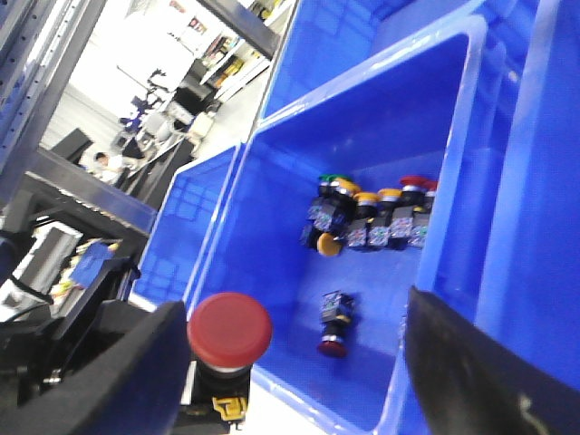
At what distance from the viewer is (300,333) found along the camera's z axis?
663mm

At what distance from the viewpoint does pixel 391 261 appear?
562 millimetres

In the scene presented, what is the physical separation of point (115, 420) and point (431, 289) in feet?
0.780

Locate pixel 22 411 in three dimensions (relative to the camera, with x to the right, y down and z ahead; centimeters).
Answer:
(-4.1, 3.2, 7.0)

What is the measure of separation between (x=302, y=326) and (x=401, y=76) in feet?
1.289

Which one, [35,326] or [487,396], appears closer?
[487,396]

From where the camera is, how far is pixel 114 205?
1075 mm

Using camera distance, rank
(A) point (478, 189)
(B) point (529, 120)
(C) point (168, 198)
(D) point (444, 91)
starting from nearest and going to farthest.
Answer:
(B) point (529, 120), (A) point (478, 189), (D) point (444, 91), (C) point (168, 198)

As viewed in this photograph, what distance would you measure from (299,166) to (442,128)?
0.270 meters

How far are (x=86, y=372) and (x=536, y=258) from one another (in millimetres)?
244

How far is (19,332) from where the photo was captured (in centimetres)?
24.1

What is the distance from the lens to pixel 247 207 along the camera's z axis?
2.218 ft

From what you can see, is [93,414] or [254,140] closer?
[93,414]

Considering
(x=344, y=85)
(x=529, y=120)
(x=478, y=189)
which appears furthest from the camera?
(x=344, y=85)

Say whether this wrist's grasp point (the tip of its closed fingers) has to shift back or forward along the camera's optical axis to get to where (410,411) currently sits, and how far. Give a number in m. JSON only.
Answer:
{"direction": "forward", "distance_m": 0.150}

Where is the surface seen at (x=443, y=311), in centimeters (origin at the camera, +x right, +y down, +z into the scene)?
(3.5, 2.3, 9.9)

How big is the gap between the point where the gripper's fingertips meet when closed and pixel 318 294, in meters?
0.557

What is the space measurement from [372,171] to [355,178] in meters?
0.035

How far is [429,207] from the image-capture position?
0.502 meters

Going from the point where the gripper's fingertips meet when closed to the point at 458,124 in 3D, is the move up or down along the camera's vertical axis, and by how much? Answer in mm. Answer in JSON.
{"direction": "up", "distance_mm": 90}

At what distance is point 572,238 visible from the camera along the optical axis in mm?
267

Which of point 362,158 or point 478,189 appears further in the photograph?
point 362,158

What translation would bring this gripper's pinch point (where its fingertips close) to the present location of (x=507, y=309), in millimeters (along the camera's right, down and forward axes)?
(113, 22, 120)

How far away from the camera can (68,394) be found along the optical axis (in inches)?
2.92

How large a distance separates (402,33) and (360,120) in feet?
1.037

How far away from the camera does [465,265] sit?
29.2 centimetres

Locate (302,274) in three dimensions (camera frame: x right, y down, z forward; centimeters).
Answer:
(2.4, 10.7, 71.3)
